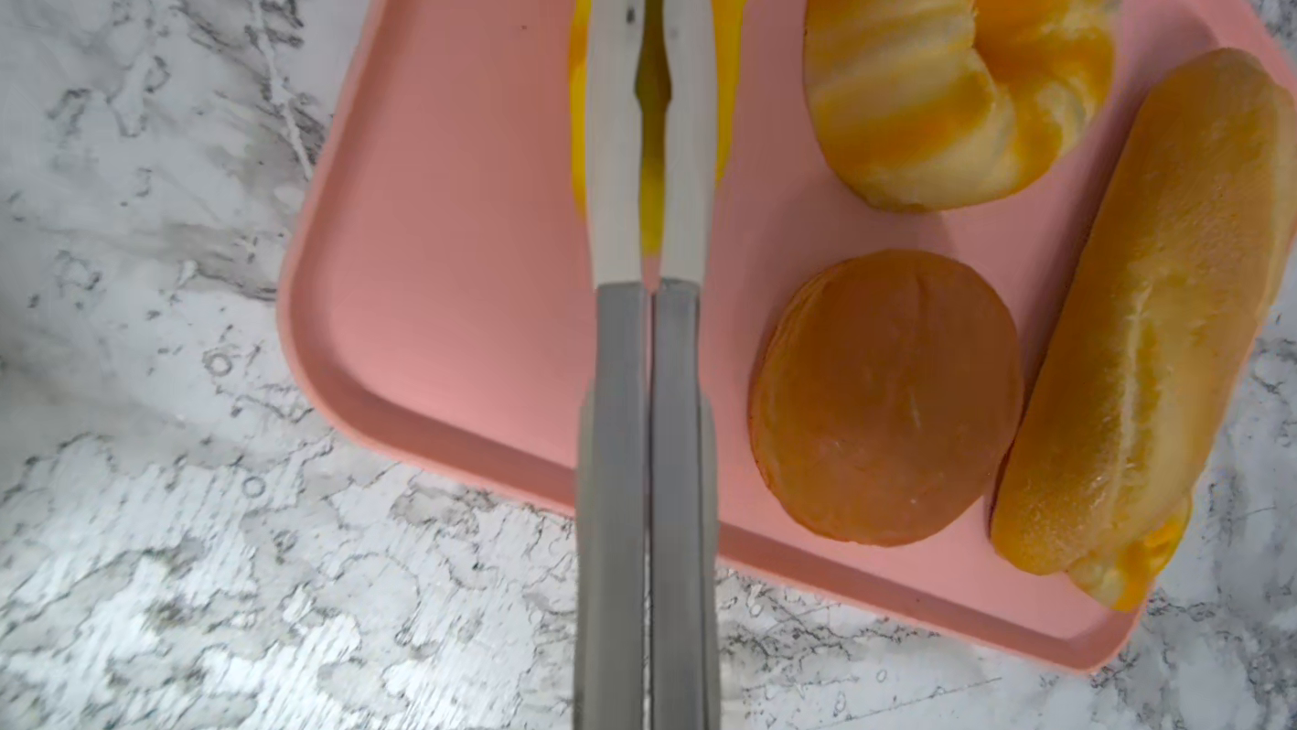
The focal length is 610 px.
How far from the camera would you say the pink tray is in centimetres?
16.9
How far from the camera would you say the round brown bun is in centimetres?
17.7
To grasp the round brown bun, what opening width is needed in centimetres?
8.2
